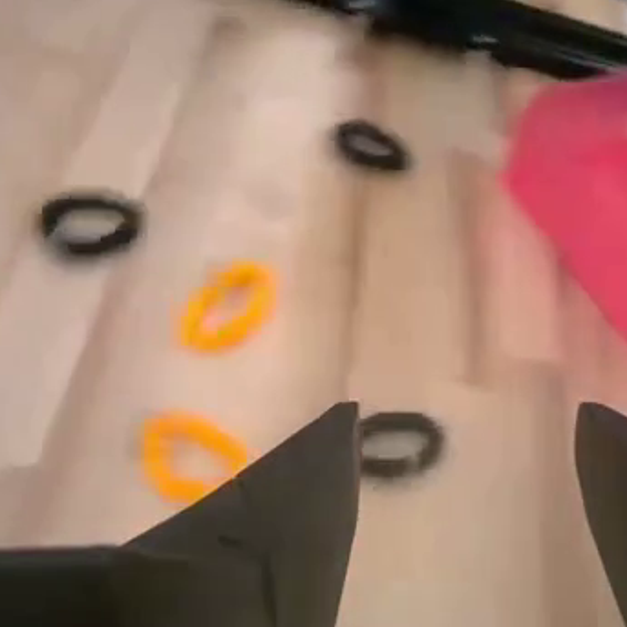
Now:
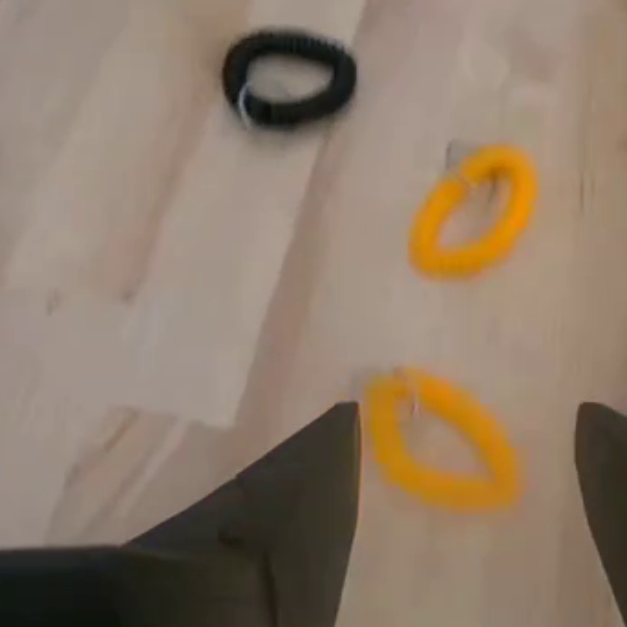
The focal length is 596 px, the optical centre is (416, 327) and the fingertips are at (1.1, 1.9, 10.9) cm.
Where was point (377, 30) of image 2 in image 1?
[160, 188]
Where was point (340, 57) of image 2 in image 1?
[130, 207]
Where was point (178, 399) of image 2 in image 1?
out of view
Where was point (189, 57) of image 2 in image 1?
[11, 212]
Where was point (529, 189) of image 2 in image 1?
[269, 291]
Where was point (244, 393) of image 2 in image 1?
[47, 441]
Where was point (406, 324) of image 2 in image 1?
[176, 385]
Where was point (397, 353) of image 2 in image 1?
[167, 405]
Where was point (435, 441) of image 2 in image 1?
[196, 462]
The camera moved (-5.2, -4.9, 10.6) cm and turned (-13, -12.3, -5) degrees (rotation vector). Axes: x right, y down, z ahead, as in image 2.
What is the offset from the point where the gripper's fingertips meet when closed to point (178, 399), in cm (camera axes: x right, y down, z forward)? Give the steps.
In image 1: out of view, so can't triangulate
Depth ~ 20.3 cm
Right of the camera = (x - centre x) * depth / focal length = (178 - 416) * 20.3 / 596 = -8.1 cm
Down from the camera = (y - centre y) * depth / focal length = (399 - 327) * 20.3 / 596 = 2.5 cm
Offset = (right, down, depth) - fingertips = (-8.1, 2.5, 20.3) - (1.1, 1.9, 10.9) = (-9.2, 0.6, 9.4) cm
Between the fingers? no
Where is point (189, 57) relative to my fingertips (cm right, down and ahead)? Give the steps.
In image 1: (11, 212)
Lens distortion: small, but the shift is too small to rely on once the turn is undone
Depth ~ 24.1 cm
Right of the camera = (x - centre x) * depth / focal length = (189 - 416) * 24.1 / 596 = -9.2 cm
Down from the camera = (y - centre y) * depth / focal length = (57 - 327) * 24.1 / 596 = -10.9 cm
Offset = (right, down, depth) - fingertips = (-9.2, -10.9, 24.1) - (1.1, 1.9, 10.9) = (-10.3, -12.8, 13.2) cm
Between the fingers? no
